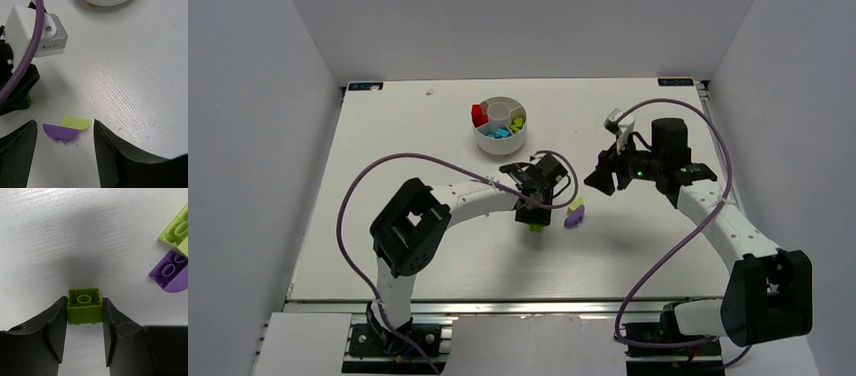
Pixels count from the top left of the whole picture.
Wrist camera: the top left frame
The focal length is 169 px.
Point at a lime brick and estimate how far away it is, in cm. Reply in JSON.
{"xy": [76, 122], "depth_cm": 27.6}
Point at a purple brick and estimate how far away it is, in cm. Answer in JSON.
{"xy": [62, 131], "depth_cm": 27.7}
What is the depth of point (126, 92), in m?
0.300
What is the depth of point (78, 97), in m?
0.315
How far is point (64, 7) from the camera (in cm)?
35.7
